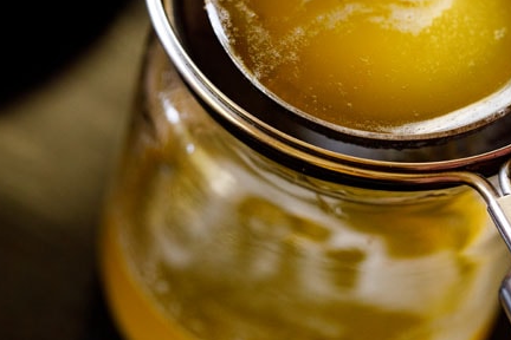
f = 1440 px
(1) How far from the camera would you say the glass jar at pixel (289, 248) is?
Solution: 33.0 cm
(2) From the camera, how far is the surface at (206, 266)?
Solution: 34.3 cm
(3) How far does the surface at (10, 241) lie from the point of view of this shot?
Solution: 39.2 cm
(4) From where this photo was taken, how far away is the surface at (34, 272)?
Solution: 39.1 cm
(5) What distance is the surface at (14, 1) from the camera at?
Solution: 41.9 cm
